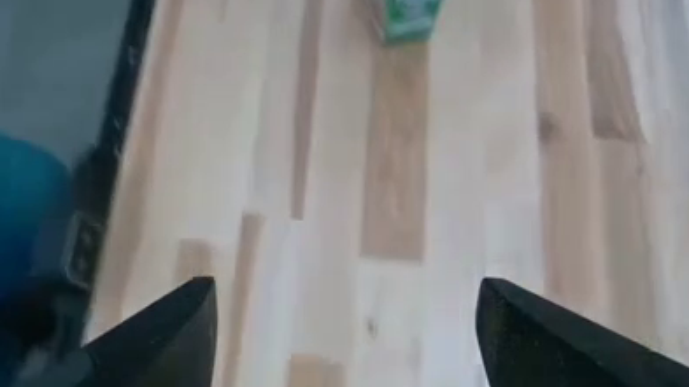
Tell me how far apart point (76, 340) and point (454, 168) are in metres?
0.30

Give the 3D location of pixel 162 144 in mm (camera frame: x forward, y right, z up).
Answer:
(435, -143, 38)

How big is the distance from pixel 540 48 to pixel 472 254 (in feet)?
0.64

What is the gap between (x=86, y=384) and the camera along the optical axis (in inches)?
2.44

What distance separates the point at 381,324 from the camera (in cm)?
40.0

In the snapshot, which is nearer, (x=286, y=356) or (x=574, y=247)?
(x=286, y=356)

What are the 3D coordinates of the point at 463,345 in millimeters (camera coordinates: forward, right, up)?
(400, 82, -106)

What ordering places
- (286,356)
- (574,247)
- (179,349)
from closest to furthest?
(179,349) → (286,356) → (574,247)

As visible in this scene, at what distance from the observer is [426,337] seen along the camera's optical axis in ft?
1.31

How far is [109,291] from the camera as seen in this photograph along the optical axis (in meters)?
0.39

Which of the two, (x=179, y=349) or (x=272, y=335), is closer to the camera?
(x=179, y=349)

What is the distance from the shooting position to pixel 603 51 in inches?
19.55

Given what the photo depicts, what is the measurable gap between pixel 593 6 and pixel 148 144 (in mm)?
395

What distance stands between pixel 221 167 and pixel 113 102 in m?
0.11

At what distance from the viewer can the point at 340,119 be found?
0.46 meters

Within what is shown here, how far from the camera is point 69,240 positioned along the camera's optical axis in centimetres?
34.7

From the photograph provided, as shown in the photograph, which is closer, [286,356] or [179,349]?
[179,349]

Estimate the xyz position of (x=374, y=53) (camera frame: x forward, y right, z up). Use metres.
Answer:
(0.479, 0.024, 0.116)

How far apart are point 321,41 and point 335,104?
6.0cm

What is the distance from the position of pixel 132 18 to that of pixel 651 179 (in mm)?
443

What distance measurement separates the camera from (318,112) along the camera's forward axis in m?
0.46

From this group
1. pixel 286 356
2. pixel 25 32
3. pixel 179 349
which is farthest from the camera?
pixel 25 32

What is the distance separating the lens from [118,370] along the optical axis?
6.6 cm
